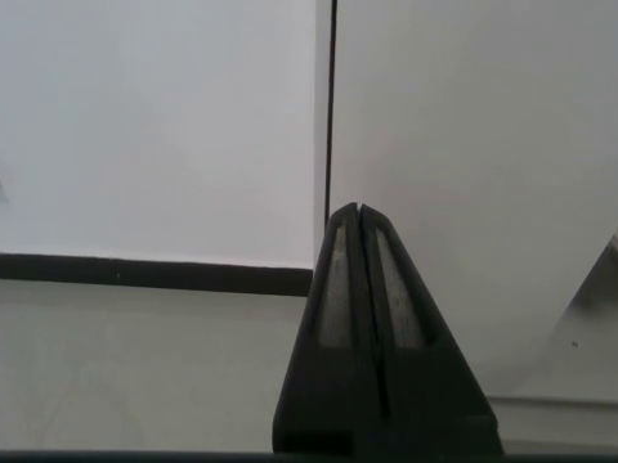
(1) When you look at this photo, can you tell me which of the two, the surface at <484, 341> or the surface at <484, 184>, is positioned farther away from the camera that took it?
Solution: the surface at <484, 341>
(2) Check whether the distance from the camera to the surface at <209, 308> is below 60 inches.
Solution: yes
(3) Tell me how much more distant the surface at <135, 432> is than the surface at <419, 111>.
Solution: about 12.4 inches
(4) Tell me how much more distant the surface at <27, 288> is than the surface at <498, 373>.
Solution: about 11.7 inches
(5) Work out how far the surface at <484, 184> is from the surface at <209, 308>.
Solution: about 20.9 inches
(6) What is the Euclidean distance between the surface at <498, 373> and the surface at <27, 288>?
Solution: about 29.6 inches
